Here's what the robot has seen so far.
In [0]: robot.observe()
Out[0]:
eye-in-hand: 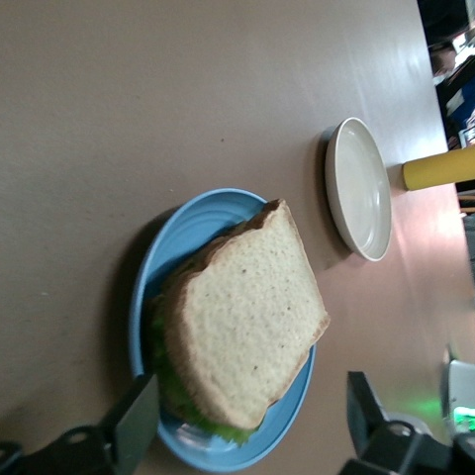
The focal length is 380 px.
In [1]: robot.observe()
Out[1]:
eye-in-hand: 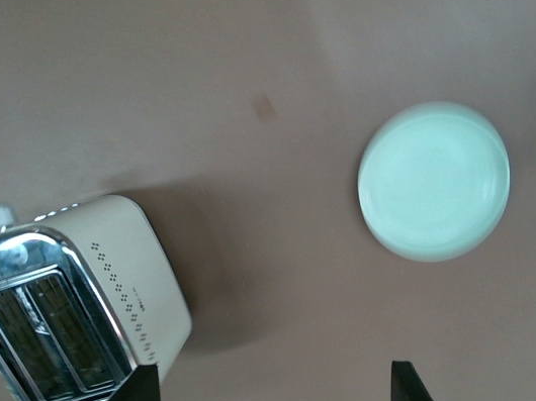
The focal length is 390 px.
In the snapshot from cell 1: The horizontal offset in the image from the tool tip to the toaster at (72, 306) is twenty-four centimetres to the left.
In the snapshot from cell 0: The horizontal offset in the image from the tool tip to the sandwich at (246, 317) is one centimetre to the left.
